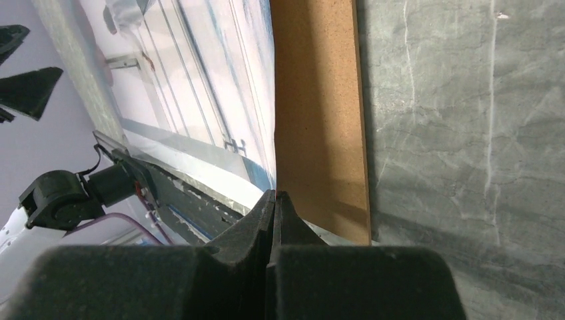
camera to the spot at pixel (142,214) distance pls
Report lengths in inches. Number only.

26.0

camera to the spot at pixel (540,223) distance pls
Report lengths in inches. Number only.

3.3

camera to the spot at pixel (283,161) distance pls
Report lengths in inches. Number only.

6.4

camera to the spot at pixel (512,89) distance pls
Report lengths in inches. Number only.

3.0

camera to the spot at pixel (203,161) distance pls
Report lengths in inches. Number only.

10.2

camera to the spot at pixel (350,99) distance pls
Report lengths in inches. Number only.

4.4

